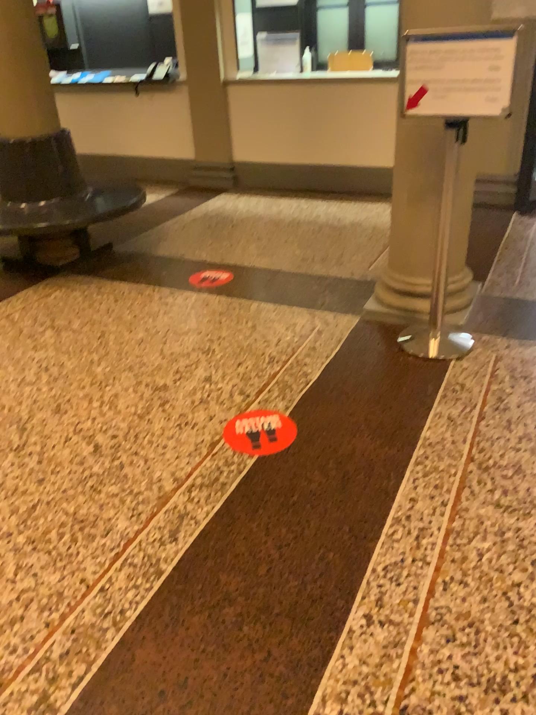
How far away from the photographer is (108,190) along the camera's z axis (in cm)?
432

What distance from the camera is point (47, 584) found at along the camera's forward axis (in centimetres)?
178

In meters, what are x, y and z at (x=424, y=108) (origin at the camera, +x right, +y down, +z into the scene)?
(0.64, -0.98, 2.40)

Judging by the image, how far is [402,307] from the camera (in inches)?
122

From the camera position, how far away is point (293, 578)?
175 cm

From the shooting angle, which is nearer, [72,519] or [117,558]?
[117,558]

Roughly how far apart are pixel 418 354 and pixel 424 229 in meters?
0.64

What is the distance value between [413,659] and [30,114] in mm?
3788

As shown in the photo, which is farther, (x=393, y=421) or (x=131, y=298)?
(x=131, y=298)

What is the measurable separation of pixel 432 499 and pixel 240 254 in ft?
8.99

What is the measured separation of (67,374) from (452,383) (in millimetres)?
1821

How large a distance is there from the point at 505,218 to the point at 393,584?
12.2 feet

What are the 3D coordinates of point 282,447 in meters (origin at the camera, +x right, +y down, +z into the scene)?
(0.06, 0.38, 2.32)

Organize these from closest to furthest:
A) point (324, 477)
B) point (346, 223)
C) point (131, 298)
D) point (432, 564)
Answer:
point (432, 564), point (324, 477), point (131, 298), point (346, 223)

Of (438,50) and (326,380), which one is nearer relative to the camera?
(438,50)

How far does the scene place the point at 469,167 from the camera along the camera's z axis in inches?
113

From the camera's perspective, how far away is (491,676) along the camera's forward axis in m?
1.46

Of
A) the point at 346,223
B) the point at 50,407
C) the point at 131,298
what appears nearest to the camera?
the point at 50,407

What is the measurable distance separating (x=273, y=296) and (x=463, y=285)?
111 centimetres

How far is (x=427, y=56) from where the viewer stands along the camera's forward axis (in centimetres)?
236

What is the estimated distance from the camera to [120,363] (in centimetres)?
296

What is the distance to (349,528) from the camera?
6.29 ft

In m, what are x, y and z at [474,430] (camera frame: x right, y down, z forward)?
(0.82, 0.32, 2.32)
